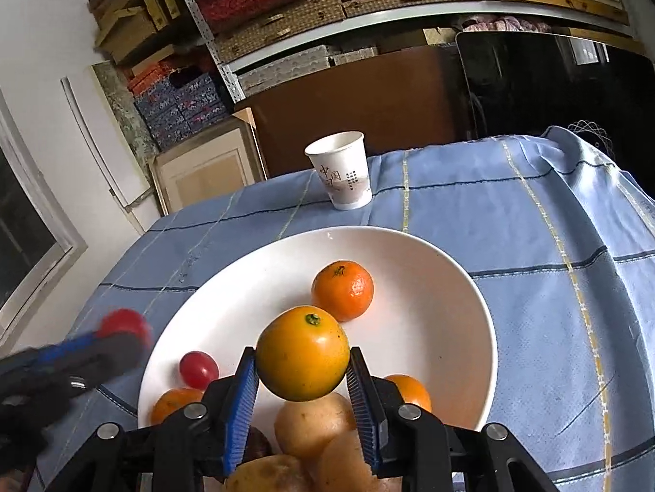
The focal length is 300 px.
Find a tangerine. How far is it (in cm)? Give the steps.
Pixel: (343, 290)
Endpoints: (318, 272), (369, 306)
Size in the image = sqrt((369 - 318)^2 + (306 - 272)^2) = 61 px
Physical size: about 4.5 cm
Distance = focal length * physical size / size in the image = 300 * 4.5 / 61 = 22.1 cm
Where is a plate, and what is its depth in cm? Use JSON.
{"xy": [442, 289], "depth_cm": 19.0}
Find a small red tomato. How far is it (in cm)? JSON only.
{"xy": [199, 368], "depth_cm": 20.6}
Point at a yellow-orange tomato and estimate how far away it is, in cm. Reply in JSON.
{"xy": [303, 352], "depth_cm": 10.1}
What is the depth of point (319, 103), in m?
1.014
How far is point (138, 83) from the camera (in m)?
1.165
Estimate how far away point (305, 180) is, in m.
0.467
